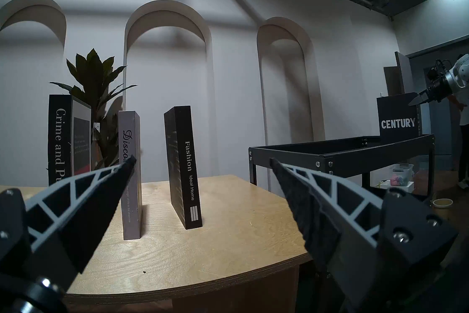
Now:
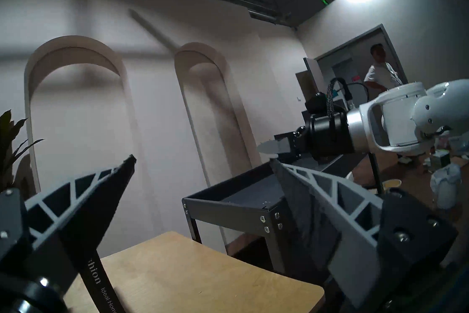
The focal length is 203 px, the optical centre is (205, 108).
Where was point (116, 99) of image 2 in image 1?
[199, 63]
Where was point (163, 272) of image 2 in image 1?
[224, 195]
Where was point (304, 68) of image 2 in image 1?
[394, 63]
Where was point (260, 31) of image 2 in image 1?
[352, 15]
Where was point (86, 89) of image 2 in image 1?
[175, 50]
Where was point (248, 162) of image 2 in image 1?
hidden
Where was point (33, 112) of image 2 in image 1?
[129, 62]
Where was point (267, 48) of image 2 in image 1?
[357, 34]
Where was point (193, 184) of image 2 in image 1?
hidden
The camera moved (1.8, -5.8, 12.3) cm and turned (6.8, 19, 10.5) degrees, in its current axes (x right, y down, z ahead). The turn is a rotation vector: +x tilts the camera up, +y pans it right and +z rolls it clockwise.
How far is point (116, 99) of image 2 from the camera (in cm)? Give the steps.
Match in image 1: (199, 63)
Lens distortion: small
With the camera's turn undone = (199, 63) rotated by (-6.8, -19, -10.5) degrees = (123, 94)
Disparity in x = 123 − 116 = 7 px, too small to triangulate
Depth ≈ 182.9 cm
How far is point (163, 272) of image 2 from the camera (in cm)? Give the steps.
Match in image 1: (224, 195)
Lens distortion: too large to triangulate
Depth ≈ 43.8 cm
